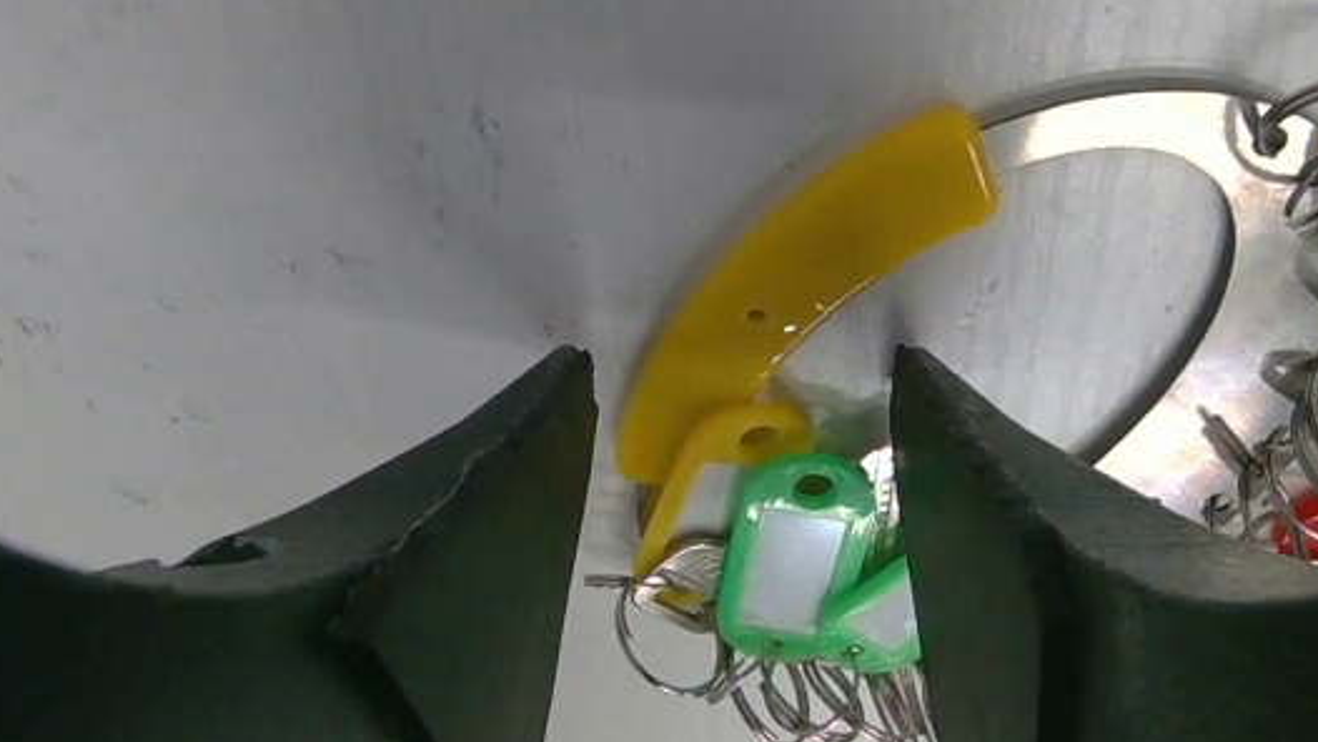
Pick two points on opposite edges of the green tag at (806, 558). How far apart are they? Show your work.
True size ≈ 2.2 cm
Edge pixels: (729, 541), (861, 571)
Size in the image = sqrt((861 - 729)^2 + (571 - 541)^2) = 135 px
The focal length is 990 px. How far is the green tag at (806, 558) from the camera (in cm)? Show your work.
Depth = focal length * true size / size in the image = 990 * 2.2 / 135 = 16.1 cm
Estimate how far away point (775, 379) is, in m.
0.154
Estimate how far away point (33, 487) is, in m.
0.183
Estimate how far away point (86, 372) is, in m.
0.165
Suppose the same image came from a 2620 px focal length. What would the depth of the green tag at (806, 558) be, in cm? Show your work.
Depth = focal length * true size / size in the image = 2620 * 2.2 / 135 = 42.7 cm
